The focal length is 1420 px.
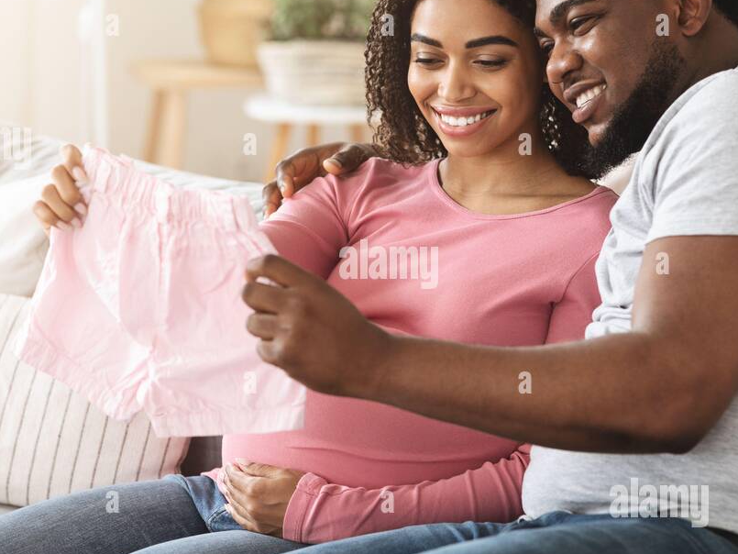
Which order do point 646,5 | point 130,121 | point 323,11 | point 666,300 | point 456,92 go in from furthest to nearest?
point 130,121 > point 323,11 > point 456,92 > point 646,5 > point 666,300

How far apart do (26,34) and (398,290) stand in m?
3.03

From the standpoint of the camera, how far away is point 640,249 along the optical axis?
1321mm

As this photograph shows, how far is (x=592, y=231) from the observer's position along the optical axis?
1536 mm

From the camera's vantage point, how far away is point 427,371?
1.15m

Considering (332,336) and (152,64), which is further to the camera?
(152,64)

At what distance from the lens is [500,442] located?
155 cm

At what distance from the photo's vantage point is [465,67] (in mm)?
1629

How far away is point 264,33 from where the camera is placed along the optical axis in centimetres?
437

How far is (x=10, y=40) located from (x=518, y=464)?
321cm

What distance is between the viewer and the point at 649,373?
1.12 m

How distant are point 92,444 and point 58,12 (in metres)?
2.88

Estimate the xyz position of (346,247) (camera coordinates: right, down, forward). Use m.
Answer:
(-0.03, -0.04, 1.69)

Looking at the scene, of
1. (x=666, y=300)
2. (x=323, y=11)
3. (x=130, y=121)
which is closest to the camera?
(x=666, y=300)

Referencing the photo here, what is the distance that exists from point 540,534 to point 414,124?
0.73 m

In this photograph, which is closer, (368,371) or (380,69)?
(368,371)

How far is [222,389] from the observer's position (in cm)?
141

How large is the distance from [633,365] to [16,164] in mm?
1402

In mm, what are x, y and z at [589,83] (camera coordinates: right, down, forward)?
(220, -193, 1422)

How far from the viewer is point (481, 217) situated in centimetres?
160

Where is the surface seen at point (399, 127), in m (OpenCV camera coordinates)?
(0.04, -0.19, 1.82)

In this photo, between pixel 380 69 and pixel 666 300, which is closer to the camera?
pixel 666 300

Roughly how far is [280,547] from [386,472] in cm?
14
